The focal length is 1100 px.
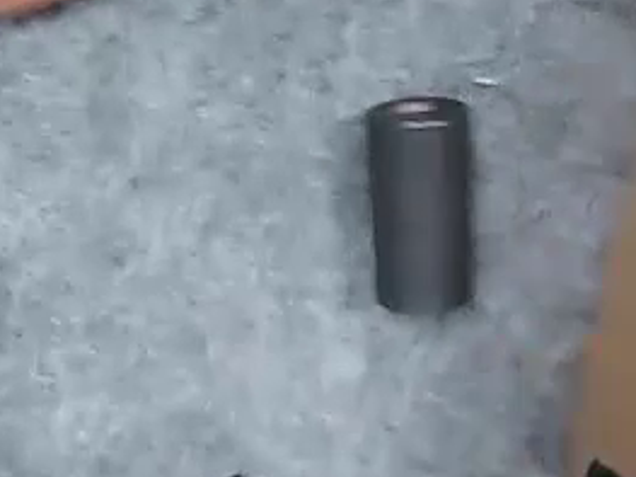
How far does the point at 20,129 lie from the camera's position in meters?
0.19

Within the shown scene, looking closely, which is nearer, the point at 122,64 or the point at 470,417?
the point at 122,64

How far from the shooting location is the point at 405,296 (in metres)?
0.19

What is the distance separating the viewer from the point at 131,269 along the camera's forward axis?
200mm

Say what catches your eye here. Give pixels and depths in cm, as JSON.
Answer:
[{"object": "loose sleeve", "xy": [421, 204], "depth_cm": 18.7}]

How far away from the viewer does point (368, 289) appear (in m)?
0.21

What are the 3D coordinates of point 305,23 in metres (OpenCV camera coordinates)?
(-0.002, -0.036, 0.188)

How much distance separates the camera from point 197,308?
204 millimetres

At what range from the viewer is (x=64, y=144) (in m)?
0.19

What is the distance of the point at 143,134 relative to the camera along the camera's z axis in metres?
0.19

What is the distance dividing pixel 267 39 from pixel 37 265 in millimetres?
57

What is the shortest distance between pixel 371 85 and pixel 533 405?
7.3 cm

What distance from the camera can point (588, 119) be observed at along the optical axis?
0.652 ft

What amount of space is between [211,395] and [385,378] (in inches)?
1.35

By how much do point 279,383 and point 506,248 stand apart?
0.166 feet

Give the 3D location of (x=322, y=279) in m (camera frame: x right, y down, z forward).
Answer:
(0.001, 0.008, 0.204)
